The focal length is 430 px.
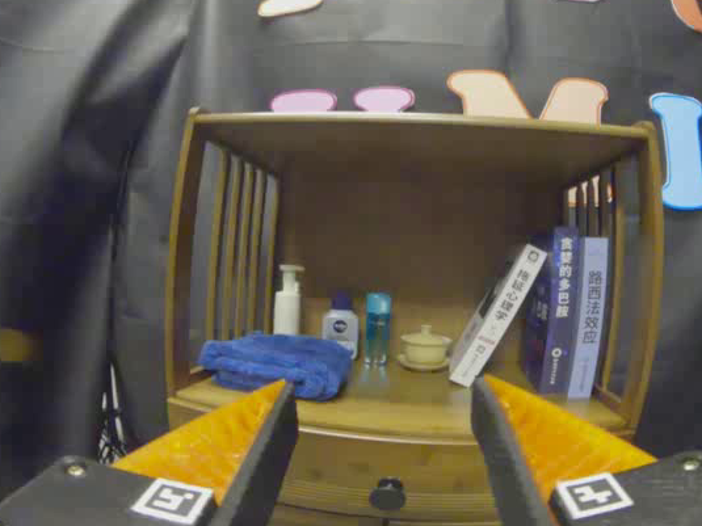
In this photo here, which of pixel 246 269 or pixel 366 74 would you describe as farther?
pixel 366 74

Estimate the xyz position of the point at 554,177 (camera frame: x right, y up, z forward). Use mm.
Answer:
(329, 154, 629)

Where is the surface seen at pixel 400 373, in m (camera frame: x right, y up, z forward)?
(0.075, -0.200, 0.655)

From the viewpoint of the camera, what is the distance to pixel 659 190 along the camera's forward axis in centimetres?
38.6

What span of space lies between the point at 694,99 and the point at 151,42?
1.33 m

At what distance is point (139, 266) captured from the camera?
846 millimetres

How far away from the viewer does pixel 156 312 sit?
84.3cm

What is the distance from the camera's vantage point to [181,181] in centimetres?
47.4

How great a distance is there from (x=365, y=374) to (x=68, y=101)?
30.48 inches

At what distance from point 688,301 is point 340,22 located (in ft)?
3.60

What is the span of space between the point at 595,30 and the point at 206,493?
1.16m

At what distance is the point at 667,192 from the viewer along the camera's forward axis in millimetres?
739

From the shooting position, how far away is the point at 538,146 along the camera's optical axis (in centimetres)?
47.8

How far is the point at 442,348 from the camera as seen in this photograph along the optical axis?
653 millimetres

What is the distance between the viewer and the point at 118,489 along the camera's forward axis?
0.225 ft

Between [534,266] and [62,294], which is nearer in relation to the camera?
[534,266]

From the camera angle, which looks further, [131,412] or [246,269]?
[131,412]
